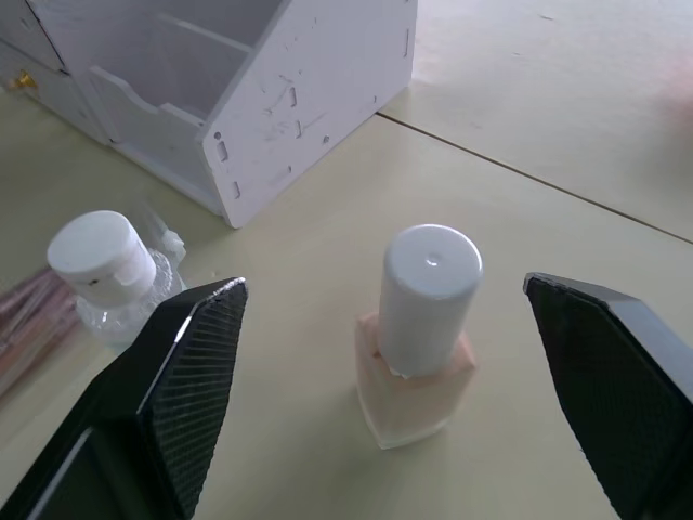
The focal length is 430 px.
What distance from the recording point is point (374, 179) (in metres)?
0.27

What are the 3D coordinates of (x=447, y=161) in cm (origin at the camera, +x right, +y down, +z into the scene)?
(6.8, -6.1, 28.1)

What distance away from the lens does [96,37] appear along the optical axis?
24.3 centimetres

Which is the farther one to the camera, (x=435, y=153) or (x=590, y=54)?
(x=590, y=54)

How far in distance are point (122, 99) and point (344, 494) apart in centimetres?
23.3

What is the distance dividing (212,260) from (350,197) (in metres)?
0.09

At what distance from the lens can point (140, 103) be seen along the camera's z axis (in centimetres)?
23.3

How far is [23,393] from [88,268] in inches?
4.98

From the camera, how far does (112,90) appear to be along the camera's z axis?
242 mm

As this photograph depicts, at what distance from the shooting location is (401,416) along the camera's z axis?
0.476ft

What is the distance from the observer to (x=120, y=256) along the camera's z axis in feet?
0.38

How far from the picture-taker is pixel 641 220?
242 mm

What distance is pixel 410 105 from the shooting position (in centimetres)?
32.2

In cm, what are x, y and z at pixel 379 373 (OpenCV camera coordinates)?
(1.1, 3.7, 13.4)

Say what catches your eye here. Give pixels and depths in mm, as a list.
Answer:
- cream bottle [416,358]: 121 mm

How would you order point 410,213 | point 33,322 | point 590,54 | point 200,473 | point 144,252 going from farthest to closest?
point 590,54 → point 410,213 → point 33,322 → point 144,252 → point 200,473

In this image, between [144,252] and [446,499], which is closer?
[144,252]

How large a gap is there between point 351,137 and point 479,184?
97mm
